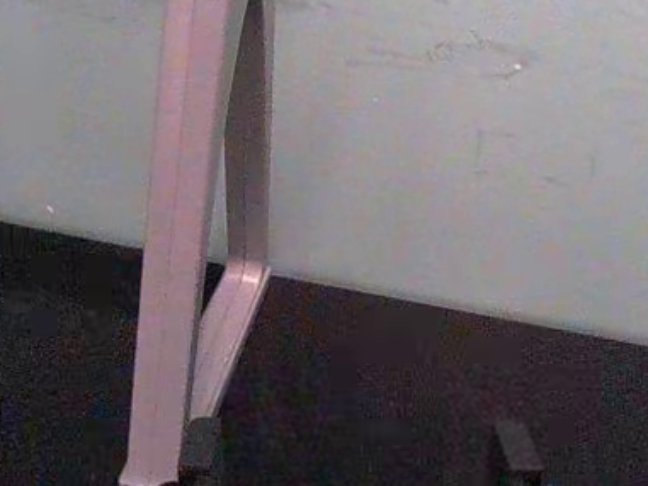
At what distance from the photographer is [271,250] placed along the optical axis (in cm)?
42.0

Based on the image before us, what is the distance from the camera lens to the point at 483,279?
410 millimetres

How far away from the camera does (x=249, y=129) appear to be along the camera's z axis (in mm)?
320

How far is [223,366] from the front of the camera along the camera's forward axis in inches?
13.09

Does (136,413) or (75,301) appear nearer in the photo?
(136,413)

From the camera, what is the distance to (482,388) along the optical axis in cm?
35.7

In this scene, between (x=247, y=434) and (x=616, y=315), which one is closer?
(x=247, y=434)

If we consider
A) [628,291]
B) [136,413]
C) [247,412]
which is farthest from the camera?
[628,291]

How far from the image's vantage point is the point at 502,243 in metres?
0.395

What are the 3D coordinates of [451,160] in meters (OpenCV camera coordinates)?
(0.071, -0.046, 0.373)

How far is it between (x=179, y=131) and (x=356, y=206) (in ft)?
0.606

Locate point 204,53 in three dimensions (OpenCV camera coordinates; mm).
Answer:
(-39, -62, 216)

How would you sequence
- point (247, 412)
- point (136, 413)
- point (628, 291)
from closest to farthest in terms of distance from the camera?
1. point (136, 413)
2. point (247, 412)
3. point (628, 291)

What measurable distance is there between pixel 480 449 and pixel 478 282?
0.118 m

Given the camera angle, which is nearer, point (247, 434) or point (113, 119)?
point (247, 434)

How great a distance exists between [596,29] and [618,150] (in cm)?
6.8

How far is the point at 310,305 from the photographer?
15.70 inches

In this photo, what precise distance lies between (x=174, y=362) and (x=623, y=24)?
26.3 centimetres

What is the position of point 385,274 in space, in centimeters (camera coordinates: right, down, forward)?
(3.8, 1.9, 41.7)

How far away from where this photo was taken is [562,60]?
1.104ft

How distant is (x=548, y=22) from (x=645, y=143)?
8.6cm

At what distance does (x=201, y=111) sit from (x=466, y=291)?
0.802 feet

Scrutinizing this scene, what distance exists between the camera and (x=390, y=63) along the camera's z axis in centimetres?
35.0
